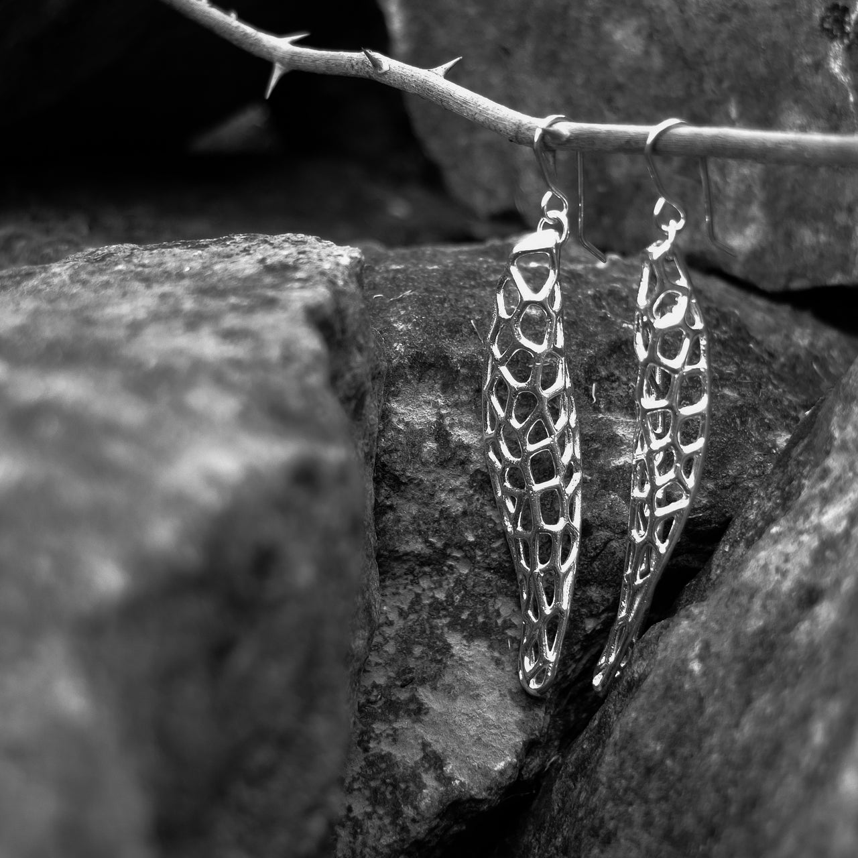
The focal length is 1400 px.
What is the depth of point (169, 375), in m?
0.145
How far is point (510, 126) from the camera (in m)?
0.178
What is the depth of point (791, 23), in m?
0.213
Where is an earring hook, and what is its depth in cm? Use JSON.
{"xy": [552, 178], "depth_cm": 18.1}
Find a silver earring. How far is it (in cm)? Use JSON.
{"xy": [535, 432], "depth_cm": 18.8}
